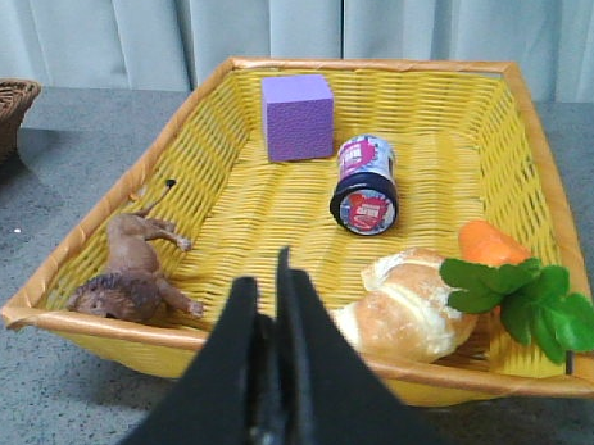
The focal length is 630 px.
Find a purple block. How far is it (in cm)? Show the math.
Position in the image: (297, 100)
Edge pixels: (297, 75), (297, 159)
Size in pixels = 159 - 75 = 84 px
True size: about 8.0 cm
Depth = focal length * true size / size in pixels = 630 * 8.0 / 84 = 60.0 cm
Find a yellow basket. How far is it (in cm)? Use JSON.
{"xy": [459, 122], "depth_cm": 60.9}
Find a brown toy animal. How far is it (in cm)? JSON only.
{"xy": [131, 286], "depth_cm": 36.0}
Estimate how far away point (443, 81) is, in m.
0.600
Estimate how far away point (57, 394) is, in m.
0.362
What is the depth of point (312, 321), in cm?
9.2
